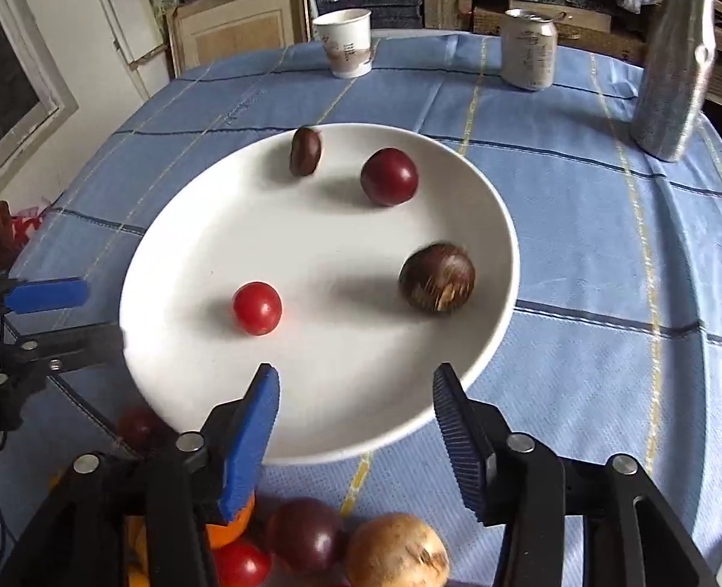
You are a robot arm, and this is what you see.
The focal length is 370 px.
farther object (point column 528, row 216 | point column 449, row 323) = point column 528, row 216
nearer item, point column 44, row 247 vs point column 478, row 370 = point column 478, row 370
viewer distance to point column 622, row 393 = 6.6 inches
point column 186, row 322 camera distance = 9.0 inches
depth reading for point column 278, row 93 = 16.9 inches
